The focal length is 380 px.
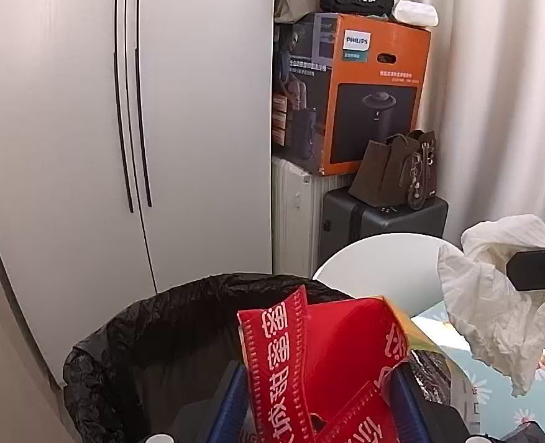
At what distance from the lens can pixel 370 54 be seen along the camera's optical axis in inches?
42.83

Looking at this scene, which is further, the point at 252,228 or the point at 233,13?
the point at 252,228

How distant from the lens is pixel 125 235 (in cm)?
120.4

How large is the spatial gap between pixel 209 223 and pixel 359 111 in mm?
644

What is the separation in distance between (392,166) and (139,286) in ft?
3.086

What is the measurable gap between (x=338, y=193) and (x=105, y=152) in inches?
30.09

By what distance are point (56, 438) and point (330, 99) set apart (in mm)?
1229

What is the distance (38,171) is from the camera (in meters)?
0.974

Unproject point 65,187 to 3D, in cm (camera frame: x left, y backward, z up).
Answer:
(62.6, -103.7, 12.1)

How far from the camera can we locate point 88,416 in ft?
0.643

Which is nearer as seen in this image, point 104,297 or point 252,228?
point 104,297

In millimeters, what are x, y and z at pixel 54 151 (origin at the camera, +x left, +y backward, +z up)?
(639, -984, 222)

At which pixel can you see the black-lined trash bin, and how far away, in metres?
(132, 351), 0.275 metres

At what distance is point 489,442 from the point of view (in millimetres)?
64

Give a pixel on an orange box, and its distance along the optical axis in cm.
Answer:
(368, 91), 115.4 cm

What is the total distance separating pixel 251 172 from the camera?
4.539ft

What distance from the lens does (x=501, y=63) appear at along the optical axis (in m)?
0.990

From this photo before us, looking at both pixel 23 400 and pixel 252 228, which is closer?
pixel 23 400

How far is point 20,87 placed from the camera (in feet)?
2.806

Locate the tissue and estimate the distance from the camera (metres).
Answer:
(499, 302), 0.145 metres

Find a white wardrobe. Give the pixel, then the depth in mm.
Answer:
(120,91), 1027 mm
